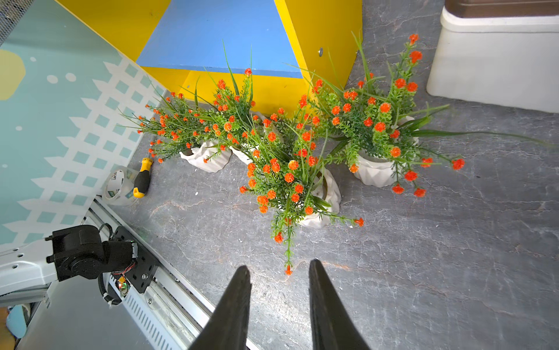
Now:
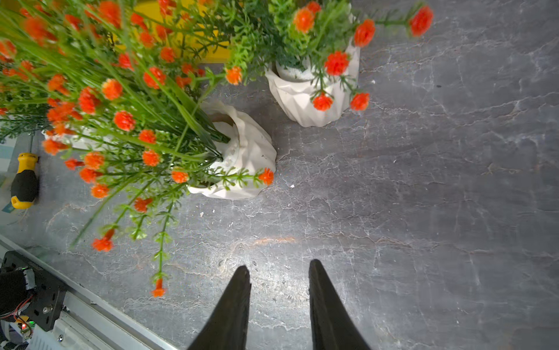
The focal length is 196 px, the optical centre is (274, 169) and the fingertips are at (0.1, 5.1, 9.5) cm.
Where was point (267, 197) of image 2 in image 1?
[329, 230]
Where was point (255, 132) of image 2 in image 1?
[334, 184]
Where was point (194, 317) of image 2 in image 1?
[258, 310]
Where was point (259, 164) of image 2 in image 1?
[334, 207]
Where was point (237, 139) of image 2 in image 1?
[324, 188]
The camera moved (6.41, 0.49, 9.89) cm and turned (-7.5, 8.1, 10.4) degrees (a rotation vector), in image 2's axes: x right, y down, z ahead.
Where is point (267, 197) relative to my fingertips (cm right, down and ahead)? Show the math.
In image 1: (329, 230)
Lens distortion: small
Corrected for the turn = (329, 230) rotated by (7.5, -8.1, -10.4) degrees = (306, 194)
Shift in x = 306 - 267 = 39 px
Pixels from centre = 306 - 274 = 32 px
Depth = (focal length × move right - pixels from centre × move ahead) / shift = (196 × 6.41 - 32 × 9.89) / 39 = (1256.36 - 316.48) / 39 = 939.88 / 39 = 24.1 cm
Right of the camera ≈ -1.0 cm
Down from the camera ≈ 3.1 cm
From the fingertips = (right, down, depth) - fingertips = (-1.0, 3.1, 24.1) - (0.1, 5.1, 9.5) = (-1.1, -2.0, 14.6) cm
Between the fingers? no
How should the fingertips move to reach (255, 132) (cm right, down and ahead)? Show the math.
In image 1: (334, 184)
Lens distortion: small
Corrected for the turn = (334, 184) rotated by (7.5, -8.1, -10.4) degrees = (304, 150)
Shift in x = 304 - 255 = 49 px
Pixels from centre = 304 - 274 = 30 px
Depth = (focal length × move right - pixels from centre × move ahead) / shift = (196 × 6.41 - 30 × 9.89) / 49 = (1256.36 - 296.7) / 49 = 959.66 / 49 = 19.6 cm
Right of the camera ≈ -1.9 cm
Down from the camera ≈ -3.4 cm
From the fingertips = (right, down, depth) - fingertips = (-1.9, -3.4, 19.6) - (0.1, 5.1, 9.5) = (-2.0, -8.5, 10.1) cm
Between the fingers? no
